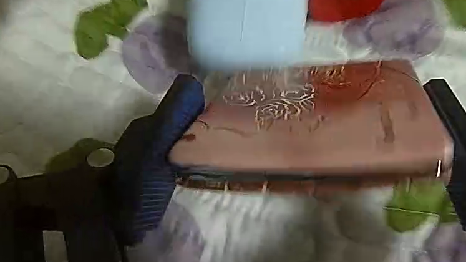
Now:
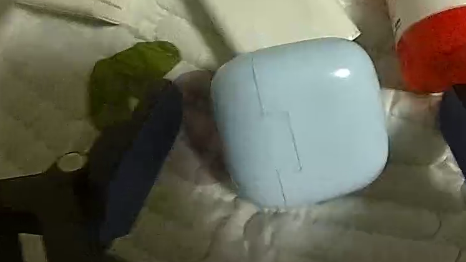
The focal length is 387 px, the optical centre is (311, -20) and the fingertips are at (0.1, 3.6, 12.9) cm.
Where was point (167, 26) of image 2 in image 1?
out of view
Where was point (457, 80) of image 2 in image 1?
[349, 12]
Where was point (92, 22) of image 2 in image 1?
out of view
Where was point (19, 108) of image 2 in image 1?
[16, 47]
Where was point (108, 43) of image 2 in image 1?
out of view
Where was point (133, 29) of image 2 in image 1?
out of view
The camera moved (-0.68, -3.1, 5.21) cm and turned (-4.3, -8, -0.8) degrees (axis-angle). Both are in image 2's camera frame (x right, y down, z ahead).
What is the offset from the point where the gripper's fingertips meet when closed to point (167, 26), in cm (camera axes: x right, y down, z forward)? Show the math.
Same point in image 1: out of view, so can't triangulate
Depth: about 14.0 cm
Right of the camera: about -5.5 cm
Down from the camera: about 1.8 cm
From the fingertips = (right, down, depth) - fingertips = (-5.5, 1.8, 14.0) - (0.1, 3.6, 12.9) = (-5.6, -1.8, 1.1) cm
Between the fingers? no
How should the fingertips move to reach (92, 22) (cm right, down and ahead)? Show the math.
Same point in image 1: out of view, so can't triangulate
Depth: about 13.8 cm
Right of the camera: about -8.9 cm
Down from the camera: about 1.7 cm
From the fingertips = (right, down, depth) - fingertips = (-8.9, 1.7, 13.8) - (0.1, 3.6, 12.9) = (-9.0, -1.9, 0.9) cm
Between the fingers? no
